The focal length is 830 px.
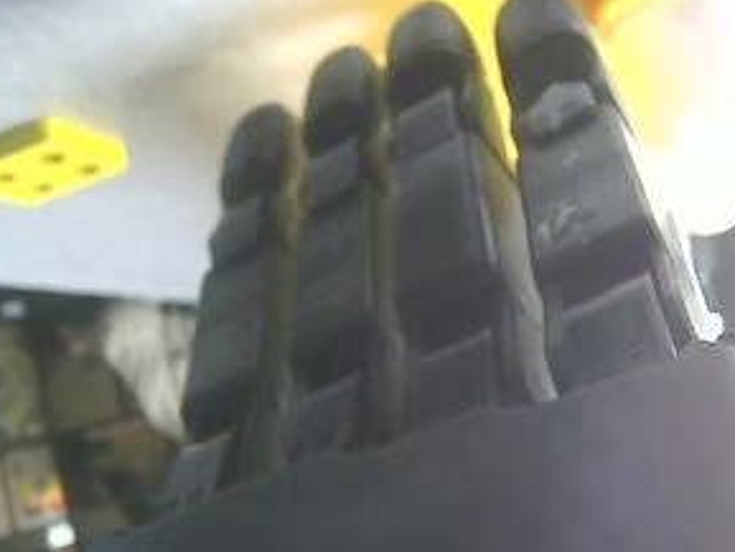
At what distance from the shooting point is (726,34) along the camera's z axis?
0.221 m

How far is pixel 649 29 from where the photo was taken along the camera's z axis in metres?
0.228

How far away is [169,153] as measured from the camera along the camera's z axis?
0.972 ft

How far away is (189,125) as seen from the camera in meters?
0.279

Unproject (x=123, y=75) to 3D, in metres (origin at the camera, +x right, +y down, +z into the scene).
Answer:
(-0.068, -0.056, 0.234)

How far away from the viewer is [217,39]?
0.231m

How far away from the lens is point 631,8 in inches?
8.92

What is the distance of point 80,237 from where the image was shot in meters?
0.353

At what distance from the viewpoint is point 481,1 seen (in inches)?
9.03

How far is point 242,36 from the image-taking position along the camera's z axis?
0.764 ft
